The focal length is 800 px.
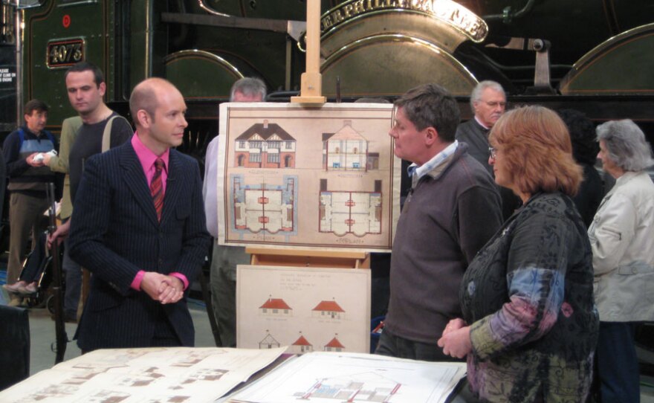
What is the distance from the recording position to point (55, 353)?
4.82 meters

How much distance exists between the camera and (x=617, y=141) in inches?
139

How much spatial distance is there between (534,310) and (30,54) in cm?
660

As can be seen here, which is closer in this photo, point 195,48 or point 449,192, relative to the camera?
point 449,192

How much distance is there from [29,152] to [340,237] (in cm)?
419

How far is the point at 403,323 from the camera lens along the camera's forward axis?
2.48 meters

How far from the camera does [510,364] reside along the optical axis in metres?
1.77

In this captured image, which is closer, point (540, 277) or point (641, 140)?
point (540, 277)

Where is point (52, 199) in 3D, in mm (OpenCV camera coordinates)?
(-1523, -10, 4430)

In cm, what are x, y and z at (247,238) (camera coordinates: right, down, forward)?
(-32, 15, 317)

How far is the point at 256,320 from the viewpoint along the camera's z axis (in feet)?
10.1

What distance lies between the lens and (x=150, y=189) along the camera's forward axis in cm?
245

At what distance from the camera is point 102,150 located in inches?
147

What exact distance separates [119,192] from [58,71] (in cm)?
515

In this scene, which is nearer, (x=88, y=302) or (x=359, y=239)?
(x=88, y=302)

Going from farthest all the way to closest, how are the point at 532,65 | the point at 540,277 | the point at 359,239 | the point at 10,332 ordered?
the point at 532,65 → the point at 359,239 → the point at 10,332 → the point at 540,277

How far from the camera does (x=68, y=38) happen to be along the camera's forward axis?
276 inches

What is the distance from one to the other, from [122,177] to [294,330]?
98 centimetres

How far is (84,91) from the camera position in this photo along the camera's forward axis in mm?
3738

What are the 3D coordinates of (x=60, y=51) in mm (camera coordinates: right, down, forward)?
(-2361, -1327, 7078)

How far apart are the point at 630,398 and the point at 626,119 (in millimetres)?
1372

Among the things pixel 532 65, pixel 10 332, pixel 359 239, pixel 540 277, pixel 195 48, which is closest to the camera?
pixel 540 277

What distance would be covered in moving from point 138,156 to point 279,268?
80 centimetres
